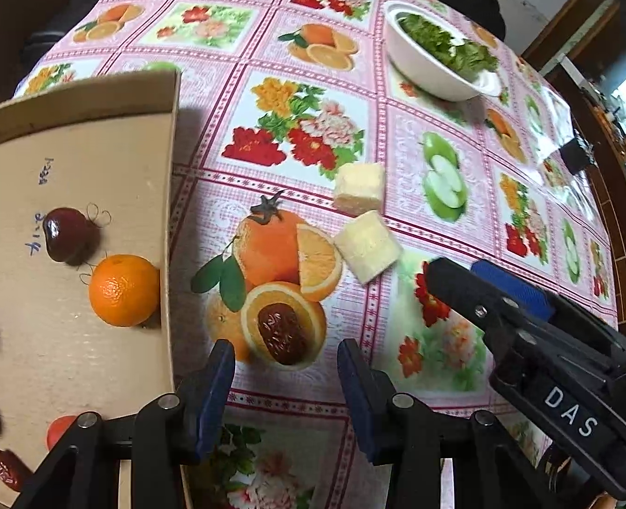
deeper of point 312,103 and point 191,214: point 312,103
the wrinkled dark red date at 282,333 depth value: 5.2 inches
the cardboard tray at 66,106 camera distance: 4.9 inches
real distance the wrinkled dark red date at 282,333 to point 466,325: 5.4 inches
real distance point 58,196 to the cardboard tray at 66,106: 2.8 inches
